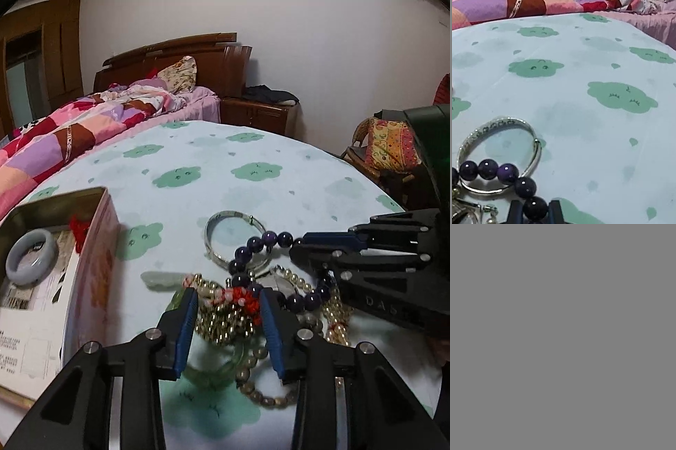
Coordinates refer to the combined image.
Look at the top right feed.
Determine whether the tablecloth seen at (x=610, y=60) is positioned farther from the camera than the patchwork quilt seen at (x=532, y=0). No
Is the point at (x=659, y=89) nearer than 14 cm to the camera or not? No
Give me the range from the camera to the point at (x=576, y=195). 13.1 cm
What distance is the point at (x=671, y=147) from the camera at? 16.1 cm
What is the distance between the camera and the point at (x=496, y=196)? 12.8 cm
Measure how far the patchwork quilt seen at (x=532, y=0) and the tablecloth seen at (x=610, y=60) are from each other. 82.1 cm
